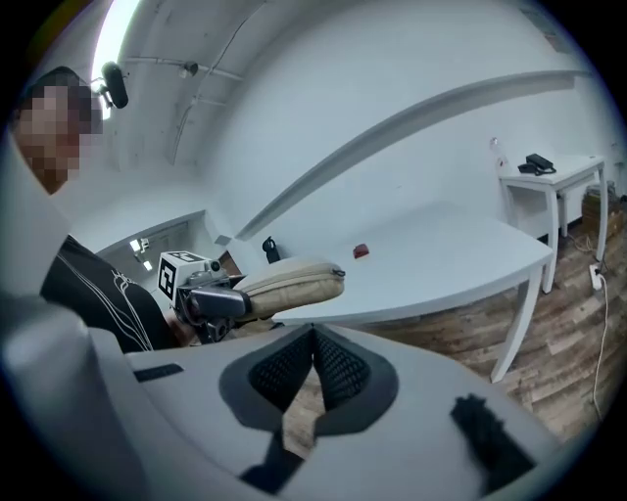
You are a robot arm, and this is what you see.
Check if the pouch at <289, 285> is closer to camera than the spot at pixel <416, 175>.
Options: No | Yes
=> Yes
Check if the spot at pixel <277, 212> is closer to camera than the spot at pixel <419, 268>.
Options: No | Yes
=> No
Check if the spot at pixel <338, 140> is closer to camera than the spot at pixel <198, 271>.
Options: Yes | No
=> No
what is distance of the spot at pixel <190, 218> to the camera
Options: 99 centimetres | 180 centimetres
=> 180 centimetres
